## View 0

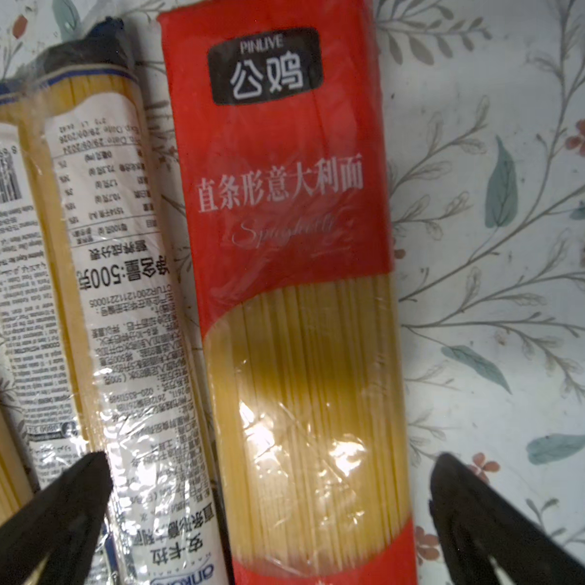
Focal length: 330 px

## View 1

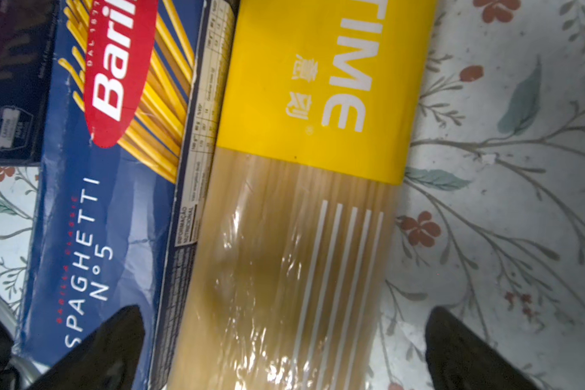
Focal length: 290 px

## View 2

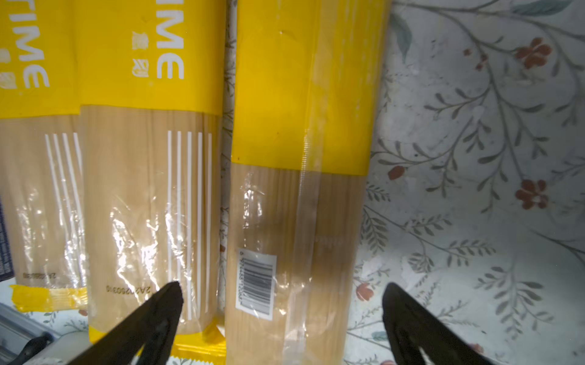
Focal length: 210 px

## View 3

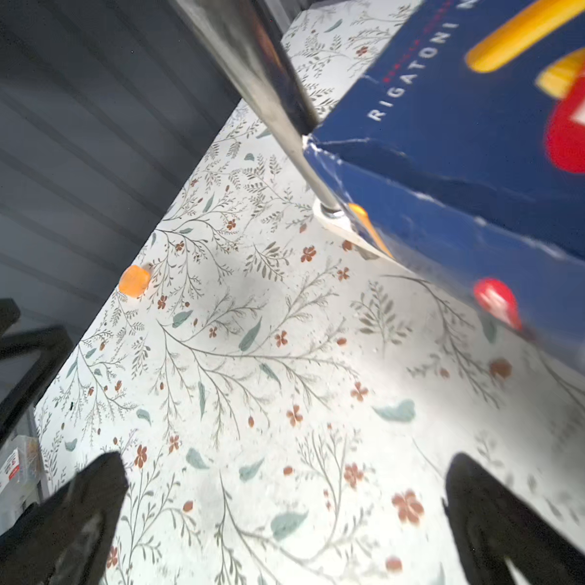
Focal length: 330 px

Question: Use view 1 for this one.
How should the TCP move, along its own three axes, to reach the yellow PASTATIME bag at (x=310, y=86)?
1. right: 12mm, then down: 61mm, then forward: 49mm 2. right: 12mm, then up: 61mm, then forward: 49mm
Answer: 2.

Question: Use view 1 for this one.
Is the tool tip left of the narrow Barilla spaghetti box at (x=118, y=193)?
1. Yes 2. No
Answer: 2.

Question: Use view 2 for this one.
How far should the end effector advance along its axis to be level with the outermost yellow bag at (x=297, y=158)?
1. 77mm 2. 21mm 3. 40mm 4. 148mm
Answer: 3.

